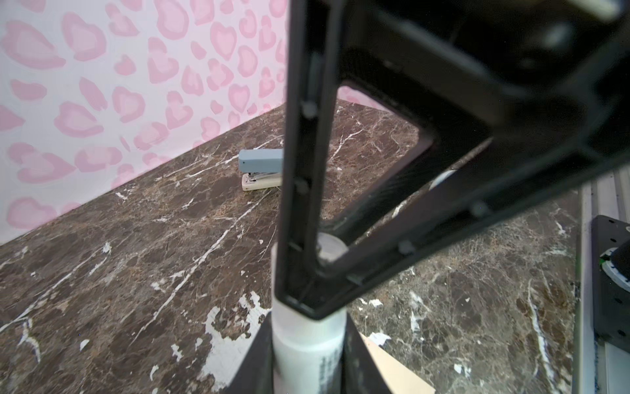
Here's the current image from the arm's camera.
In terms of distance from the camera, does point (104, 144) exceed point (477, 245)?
Yes
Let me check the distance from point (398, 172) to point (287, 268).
50 mm
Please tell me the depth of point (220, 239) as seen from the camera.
352 mm
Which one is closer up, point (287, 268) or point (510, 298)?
Point (287, 268)
